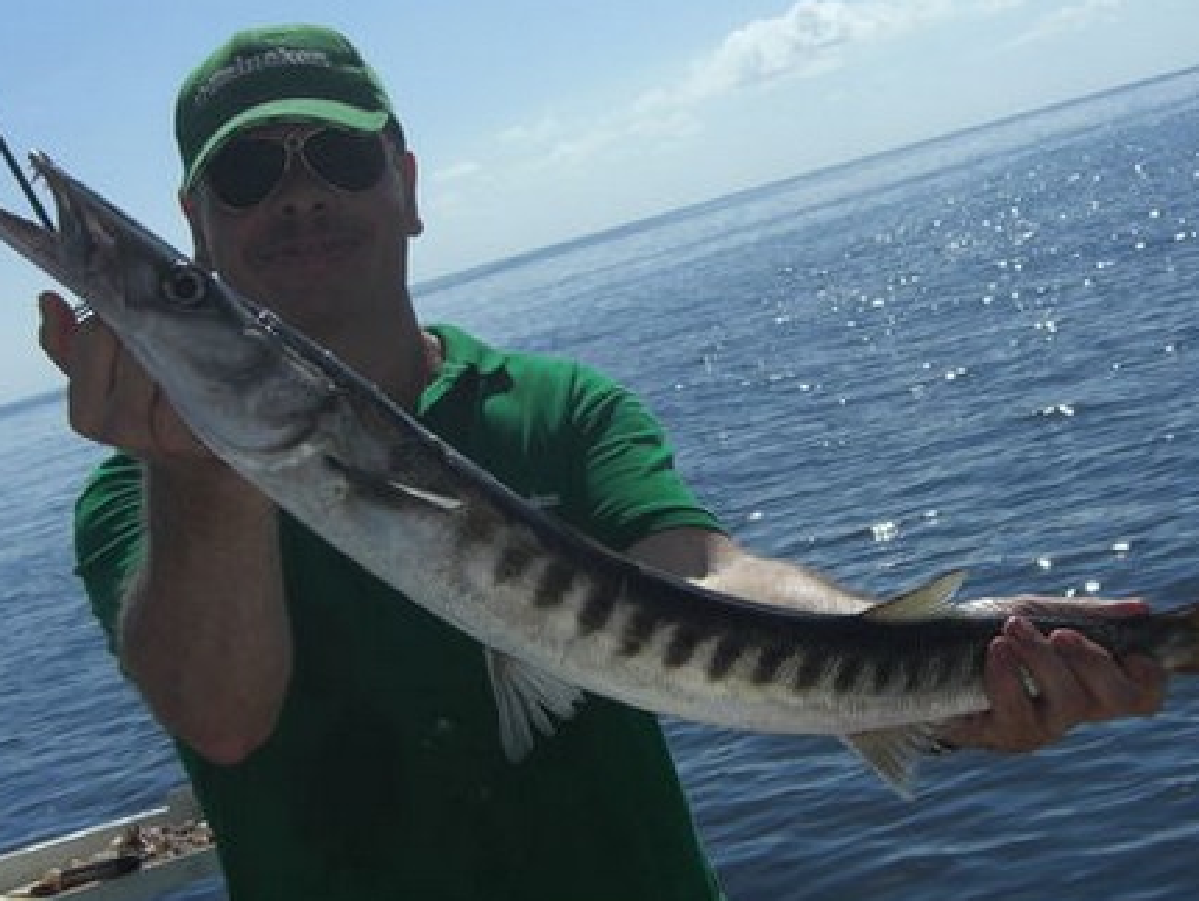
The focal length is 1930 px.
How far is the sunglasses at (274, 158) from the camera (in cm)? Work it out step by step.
Edge pixels: (200, 177), (388, 149)
Physical size ~ 14.9 cm
Size in pixels = sqrt((388 - 200)**2 + (177 - 149)**2) = 190 px
Distance = focal length * physical size / size in pixels = 1930 * 14.9 / 190 = 151.4 cm
